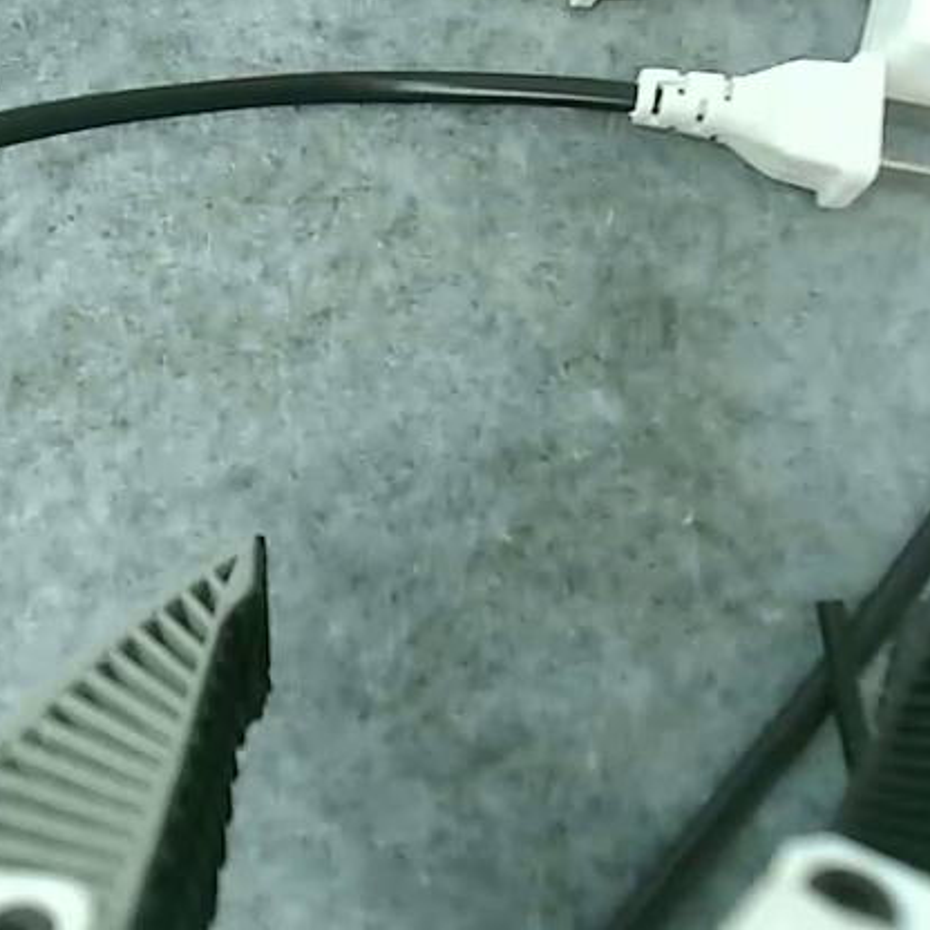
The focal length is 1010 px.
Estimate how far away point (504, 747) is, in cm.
14.5
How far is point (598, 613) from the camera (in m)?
0.151
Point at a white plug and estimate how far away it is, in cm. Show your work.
Pixel: (803, 119)
Edge pixels: (784, 67), (792, 185)
Apparent size = √((792 - 784)² + (185 - 67)²) = 118 px
Actual size ≈ 1.9 cm
Depth = focal length × actual size / apparent size = 1010 × 1.9 / 118 = 16.3 cm
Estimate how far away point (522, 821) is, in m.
0.142
